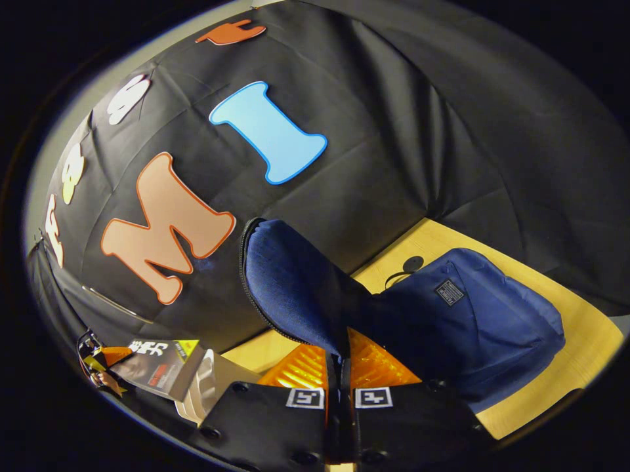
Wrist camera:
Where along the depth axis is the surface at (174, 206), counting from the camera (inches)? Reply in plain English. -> The estimated depth of the surface at (174, 206) from the camera is 17.2 in.
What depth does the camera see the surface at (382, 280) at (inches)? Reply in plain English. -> The camera sees the surface at (382, 280) at a depth of 21.9 in.
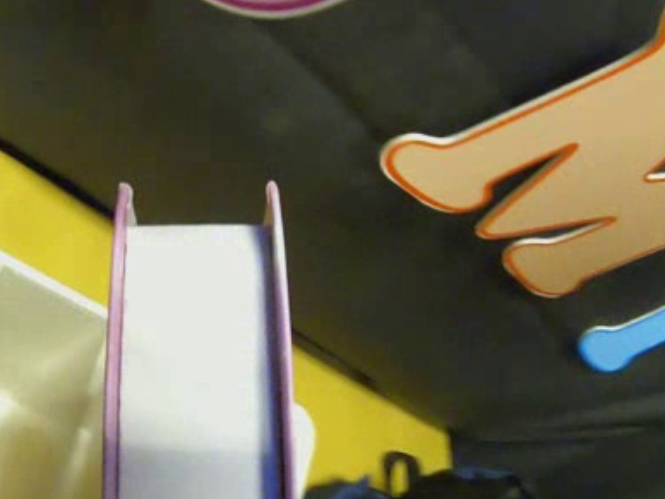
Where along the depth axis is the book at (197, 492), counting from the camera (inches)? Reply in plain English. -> The estimated depth of the book at (197, 492) from the camera is 3.6 in.
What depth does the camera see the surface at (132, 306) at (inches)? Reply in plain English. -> The camera sees the surface at (132, 306) at a depth of 4.3 in.
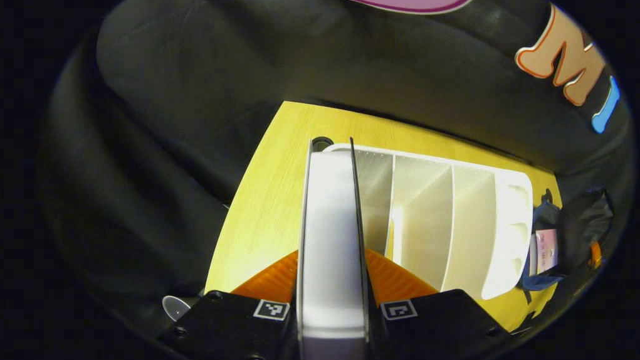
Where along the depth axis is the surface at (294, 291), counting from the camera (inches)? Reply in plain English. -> The estimated depth of the surface at (294, 291) from the camera is 3.6 in.
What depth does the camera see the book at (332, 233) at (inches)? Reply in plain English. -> The camera sees the book at (332, 233) at a depth of 4.9 in.
